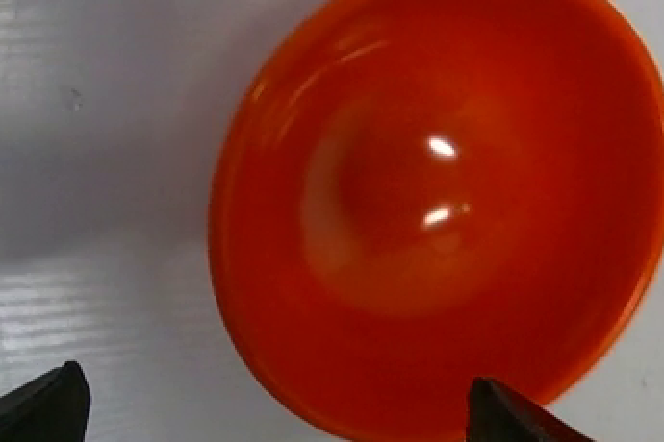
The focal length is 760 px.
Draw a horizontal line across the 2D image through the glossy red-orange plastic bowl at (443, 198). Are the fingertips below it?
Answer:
Yep
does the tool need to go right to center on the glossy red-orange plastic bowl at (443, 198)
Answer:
Yep
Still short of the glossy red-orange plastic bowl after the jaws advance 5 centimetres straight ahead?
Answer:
Yep
